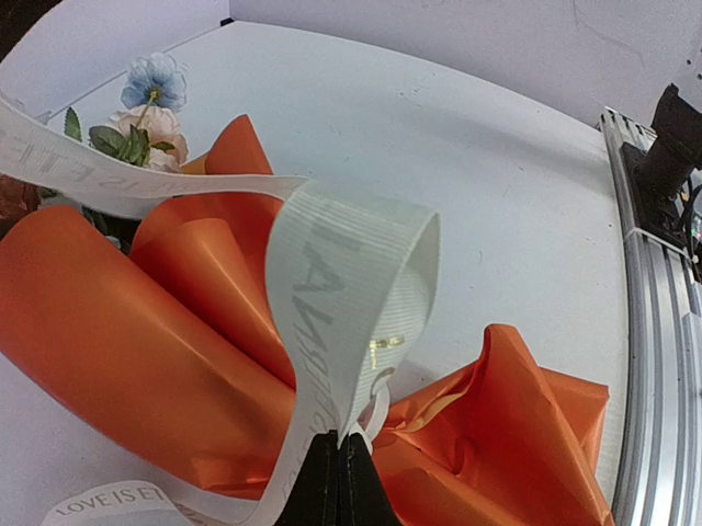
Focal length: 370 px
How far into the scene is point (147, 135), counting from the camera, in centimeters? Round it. That's 24 centimeters.
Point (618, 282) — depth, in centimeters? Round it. It's about 28 centimeters away.
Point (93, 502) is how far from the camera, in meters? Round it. 0.14 meters from the camera.
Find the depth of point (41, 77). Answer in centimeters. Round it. I'd estimate 37 centimeters.
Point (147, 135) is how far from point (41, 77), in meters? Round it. Just about 0.35 meters.
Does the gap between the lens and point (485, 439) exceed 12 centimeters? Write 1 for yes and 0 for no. 1
